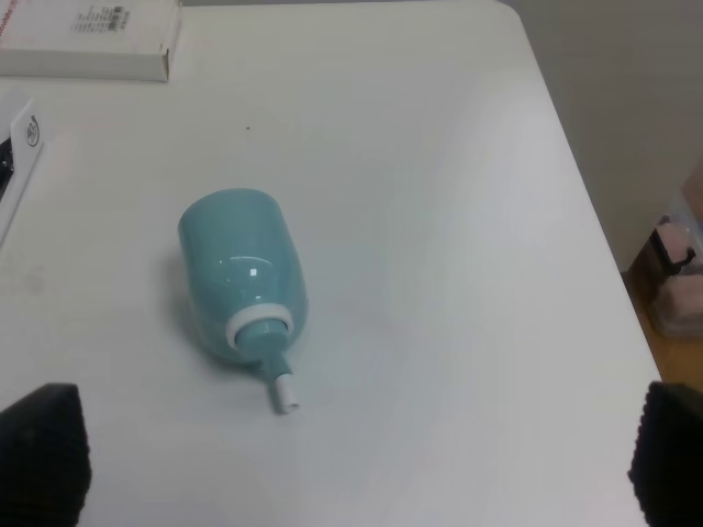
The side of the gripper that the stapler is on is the left.
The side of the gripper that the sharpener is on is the left.
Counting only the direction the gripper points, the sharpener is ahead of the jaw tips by 21.4 cm.
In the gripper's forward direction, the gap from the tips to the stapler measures 36.2 cm.
